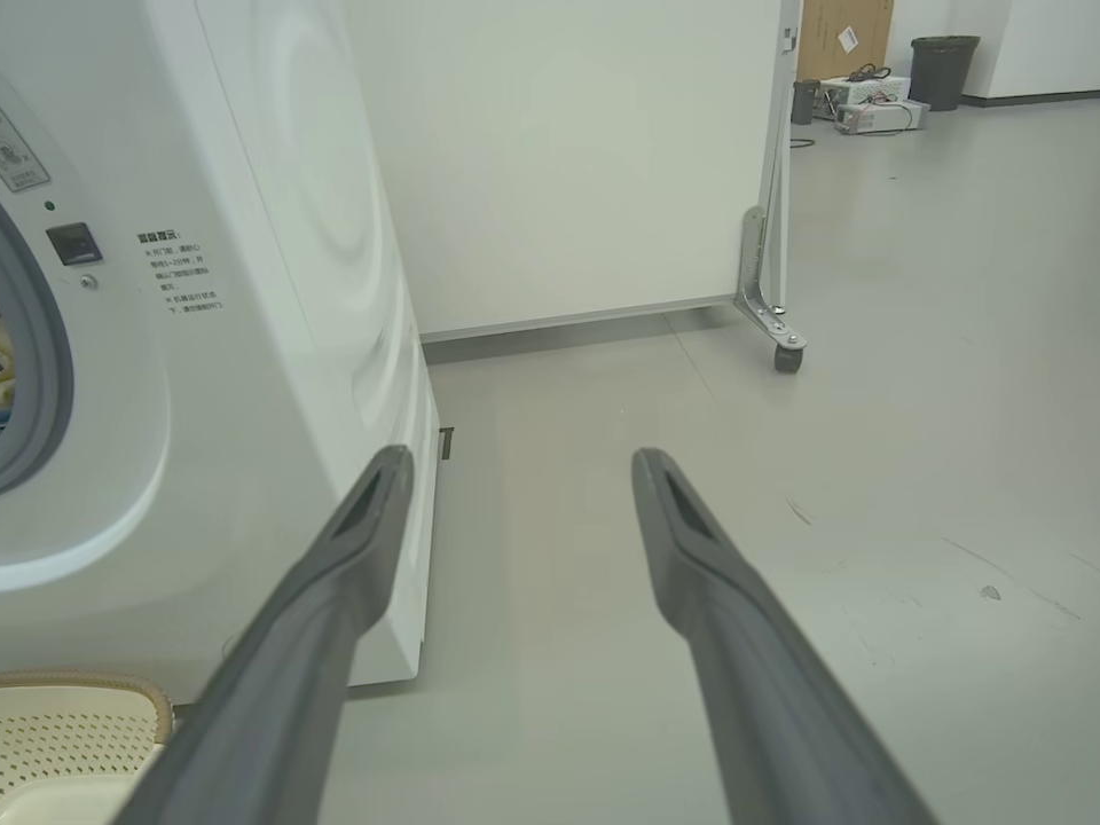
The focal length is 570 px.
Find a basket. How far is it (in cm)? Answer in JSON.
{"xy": [14, 748], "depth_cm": 46.1}
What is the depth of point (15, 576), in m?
0.403
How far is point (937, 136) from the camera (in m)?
2.017
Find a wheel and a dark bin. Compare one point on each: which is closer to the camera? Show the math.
Wheel: at (788, 356), depth ≈ 86.8 cm
Dark bin: at (941, 53), depth ≈ 224.2 cm
Depths: 86.8 < 224.2
Closer to the camera: wheel
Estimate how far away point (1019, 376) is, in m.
0.807
